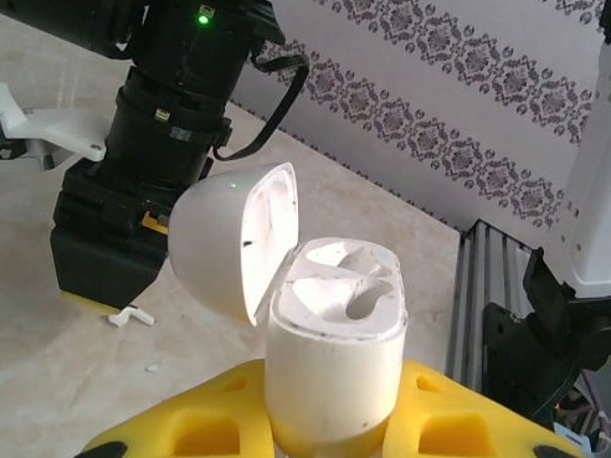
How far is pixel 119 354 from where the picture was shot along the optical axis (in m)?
0.34

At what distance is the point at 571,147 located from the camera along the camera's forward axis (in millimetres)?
663

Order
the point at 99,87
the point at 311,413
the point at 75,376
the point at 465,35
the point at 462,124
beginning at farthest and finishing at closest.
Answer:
the point at 462,124, the point at 465,35, the point at 99,87, the point at 75,376, the point at 311,413

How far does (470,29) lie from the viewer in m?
0.64

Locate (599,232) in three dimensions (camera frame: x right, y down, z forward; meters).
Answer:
(0.216, 0.003, 0.349)

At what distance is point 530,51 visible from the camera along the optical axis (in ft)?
2.06

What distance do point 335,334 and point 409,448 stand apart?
1.7cm

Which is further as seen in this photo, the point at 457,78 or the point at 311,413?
the point at 457,78

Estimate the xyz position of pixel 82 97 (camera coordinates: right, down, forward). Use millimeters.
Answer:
(-259, -154, 572)

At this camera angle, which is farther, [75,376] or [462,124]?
[462,124]

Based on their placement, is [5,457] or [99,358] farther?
[99,358]

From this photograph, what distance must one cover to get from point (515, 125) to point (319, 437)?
69.8cm

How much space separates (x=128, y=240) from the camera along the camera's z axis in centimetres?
27.0

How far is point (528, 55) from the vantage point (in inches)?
24.78

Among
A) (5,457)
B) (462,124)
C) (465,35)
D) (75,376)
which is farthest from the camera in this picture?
(462,124)

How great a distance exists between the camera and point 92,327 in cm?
35.0

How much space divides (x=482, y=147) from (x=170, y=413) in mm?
707

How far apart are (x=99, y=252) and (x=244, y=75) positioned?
56.9 cm

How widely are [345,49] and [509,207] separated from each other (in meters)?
0.34

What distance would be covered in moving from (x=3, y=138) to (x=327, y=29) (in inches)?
20.95

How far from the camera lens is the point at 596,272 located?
370mm

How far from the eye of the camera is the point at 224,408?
0.236 ft

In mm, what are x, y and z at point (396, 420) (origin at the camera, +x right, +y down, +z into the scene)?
(13, 27, 69)
